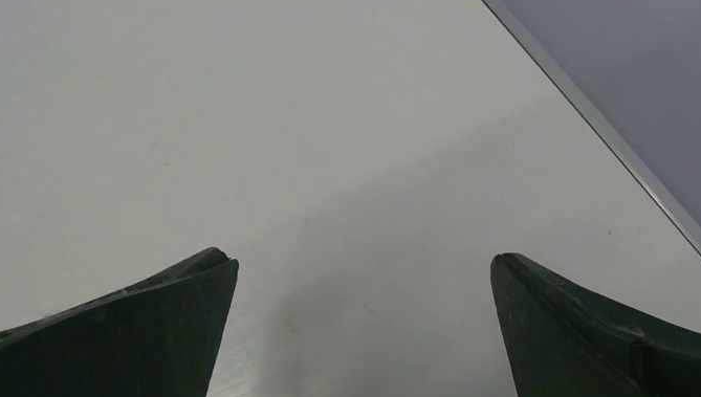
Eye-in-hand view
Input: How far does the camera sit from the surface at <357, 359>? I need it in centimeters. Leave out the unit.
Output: 18.8
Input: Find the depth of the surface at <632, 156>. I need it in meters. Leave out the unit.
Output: 0.252
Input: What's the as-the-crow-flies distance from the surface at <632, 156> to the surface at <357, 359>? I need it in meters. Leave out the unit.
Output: 0.194
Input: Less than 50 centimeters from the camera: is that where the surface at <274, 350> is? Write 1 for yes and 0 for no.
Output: 1
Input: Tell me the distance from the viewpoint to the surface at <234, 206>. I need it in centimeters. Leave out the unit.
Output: 22.3
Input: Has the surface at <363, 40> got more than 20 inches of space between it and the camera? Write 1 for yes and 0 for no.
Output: 0
